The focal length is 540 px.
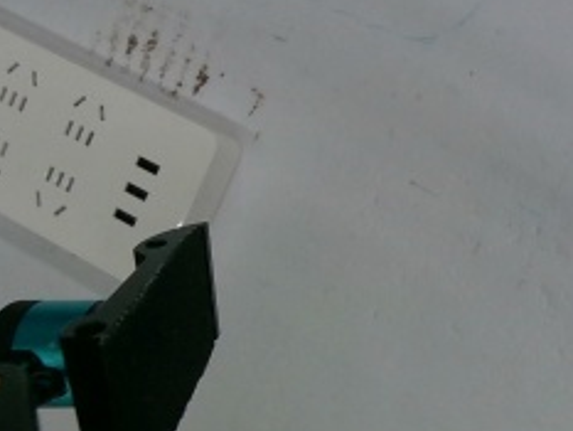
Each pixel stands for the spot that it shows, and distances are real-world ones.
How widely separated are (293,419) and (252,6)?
0.217 metres

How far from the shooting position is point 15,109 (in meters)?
0.289

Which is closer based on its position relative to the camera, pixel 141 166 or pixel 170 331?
pixel 170 331

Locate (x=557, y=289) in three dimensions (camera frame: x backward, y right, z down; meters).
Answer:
(-0.242, 0.130, 0.035)

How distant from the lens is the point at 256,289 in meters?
0.284

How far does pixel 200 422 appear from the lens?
0.956 feet

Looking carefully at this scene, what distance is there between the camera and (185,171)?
0.263 meters

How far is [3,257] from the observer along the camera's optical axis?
1.068ft

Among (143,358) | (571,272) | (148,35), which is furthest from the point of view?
(148,35)

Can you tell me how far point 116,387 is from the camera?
0.231ft

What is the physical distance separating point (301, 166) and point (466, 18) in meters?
0.110

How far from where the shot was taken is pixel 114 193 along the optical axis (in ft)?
0.901

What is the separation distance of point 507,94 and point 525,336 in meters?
0.118

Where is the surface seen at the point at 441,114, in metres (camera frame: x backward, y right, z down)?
(-0.258, 0.077, -0.050)

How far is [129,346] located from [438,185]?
21.1cm

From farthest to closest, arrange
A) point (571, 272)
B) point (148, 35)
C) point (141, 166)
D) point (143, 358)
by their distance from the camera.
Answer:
point (148, 35) → point (141, 166) → point (571, 272) → point (143, 358)

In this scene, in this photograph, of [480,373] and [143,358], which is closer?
[143,358]

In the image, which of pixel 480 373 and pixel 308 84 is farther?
pixel 308 84

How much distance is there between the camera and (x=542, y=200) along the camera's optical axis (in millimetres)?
244

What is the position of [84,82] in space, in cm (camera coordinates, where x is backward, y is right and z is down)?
(-28.0, -9.8, -6.6)

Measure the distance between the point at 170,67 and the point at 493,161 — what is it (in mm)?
176

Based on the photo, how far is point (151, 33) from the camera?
0.990 ft
